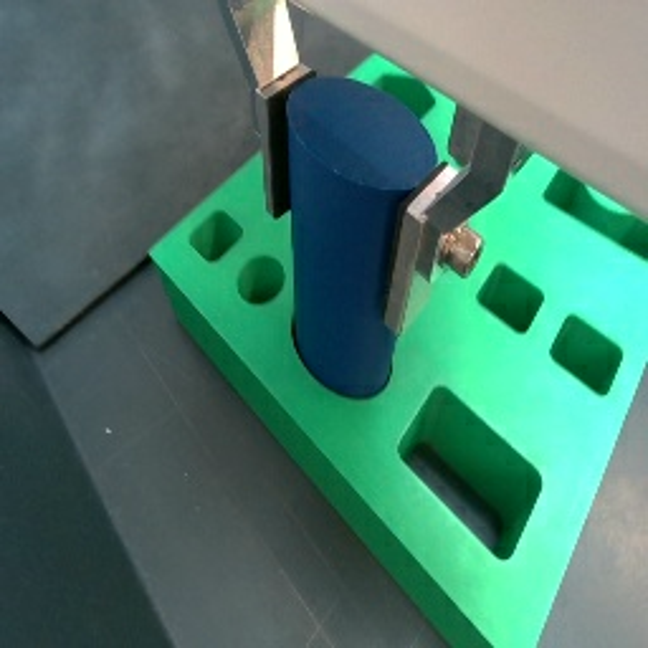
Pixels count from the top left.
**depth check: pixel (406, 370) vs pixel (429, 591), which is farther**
pixel (406, 370)

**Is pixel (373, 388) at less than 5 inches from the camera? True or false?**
False.

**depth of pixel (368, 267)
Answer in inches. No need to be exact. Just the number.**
5

